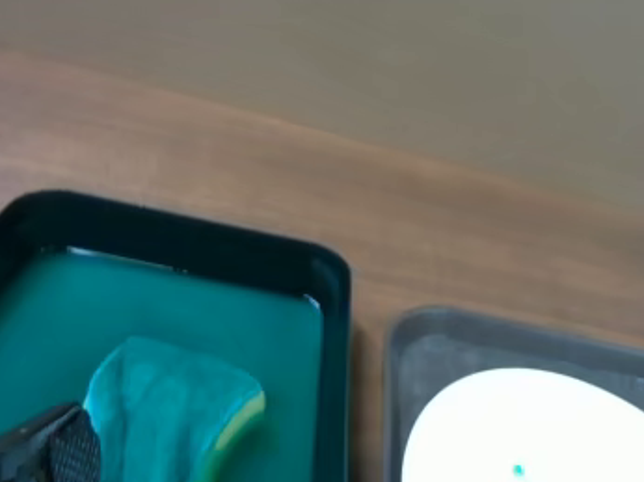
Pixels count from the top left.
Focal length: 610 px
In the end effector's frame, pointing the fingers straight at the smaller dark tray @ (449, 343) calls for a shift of 3.1 cm right and 16.7 cm down.
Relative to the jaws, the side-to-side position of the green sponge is 9.3 cm left.
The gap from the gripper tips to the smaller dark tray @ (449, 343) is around 29.4 cm.
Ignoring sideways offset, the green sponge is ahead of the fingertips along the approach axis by 11.8 cm.
